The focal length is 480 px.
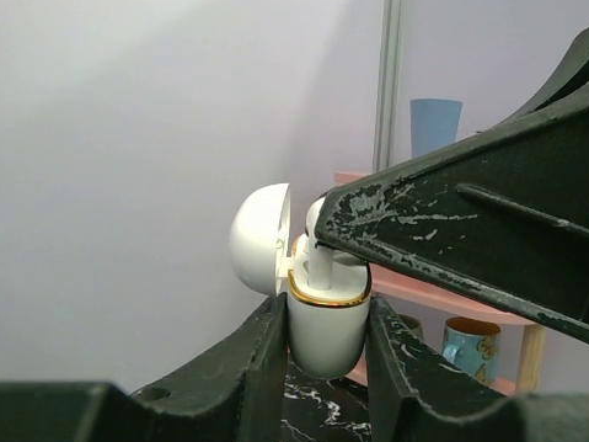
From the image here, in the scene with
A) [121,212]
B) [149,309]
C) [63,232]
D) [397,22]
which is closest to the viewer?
[63,232]

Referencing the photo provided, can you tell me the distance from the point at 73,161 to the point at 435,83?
0.66 meters

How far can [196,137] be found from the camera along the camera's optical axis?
75.8cm

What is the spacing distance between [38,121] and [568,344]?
845 mm

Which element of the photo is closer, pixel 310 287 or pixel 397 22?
pixel 310 287

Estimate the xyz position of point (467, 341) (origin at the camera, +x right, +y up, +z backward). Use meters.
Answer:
(0.252, -0.175, -0.671)

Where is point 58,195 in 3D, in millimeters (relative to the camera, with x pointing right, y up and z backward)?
(-303, 32, -641)

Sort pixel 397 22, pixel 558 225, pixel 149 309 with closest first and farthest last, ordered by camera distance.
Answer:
pixel 558 225 → pixel 149 309 → pixel 397 22

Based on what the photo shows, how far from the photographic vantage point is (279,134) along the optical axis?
86.2 centimetres

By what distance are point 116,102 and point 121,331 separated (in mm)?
327

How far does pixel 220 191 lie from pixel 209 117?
0.12 metres

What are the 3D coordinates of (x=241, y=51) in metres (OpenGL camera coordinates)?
(-0.083, 0.271, -0.789)

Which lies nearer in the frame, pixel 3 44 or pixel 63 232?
pixel 3 44

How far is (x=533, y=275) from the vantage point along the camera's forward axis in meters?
0.12

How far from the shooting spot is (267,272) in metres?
0.12

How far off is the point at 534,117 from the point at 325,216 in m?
0.06

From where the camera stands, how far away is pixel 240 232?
125 mm

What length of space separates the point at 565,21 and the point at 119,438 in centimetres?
92.1

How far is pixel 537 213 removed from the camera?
11.2 cm

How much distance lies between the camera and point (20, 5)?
59.1 cm

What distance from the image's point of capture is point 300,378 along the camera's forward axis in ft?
2.74

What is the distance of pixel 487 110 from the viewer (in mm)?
861

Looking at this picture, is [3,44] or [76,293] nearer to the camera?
[3,44]
